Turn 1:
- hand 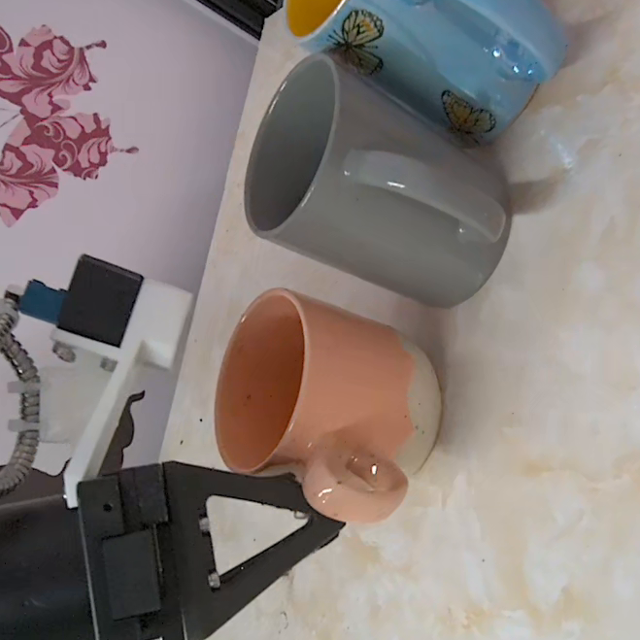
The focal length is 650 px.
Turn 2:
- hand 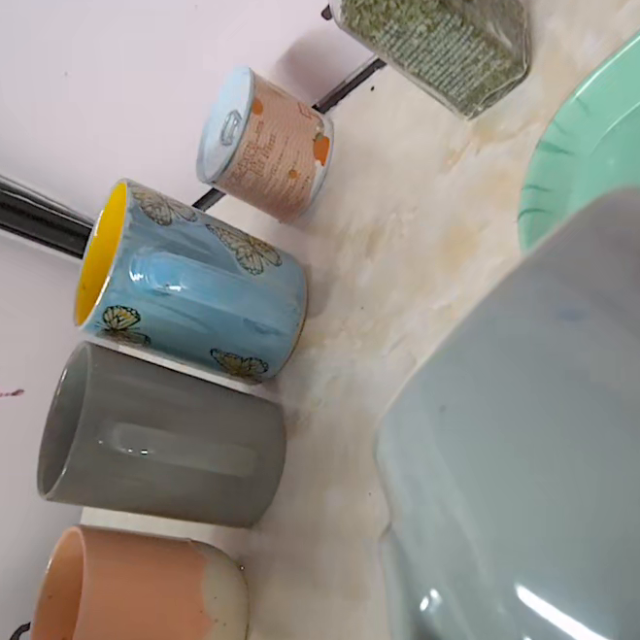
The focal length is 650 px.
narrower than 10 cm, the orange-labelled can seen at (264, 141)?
yes

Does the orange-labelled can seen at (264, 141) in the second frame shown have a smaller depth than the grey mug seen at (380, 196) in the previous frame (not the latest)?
no

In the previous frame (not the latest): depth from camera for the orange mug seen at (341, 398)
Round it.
~29 cm

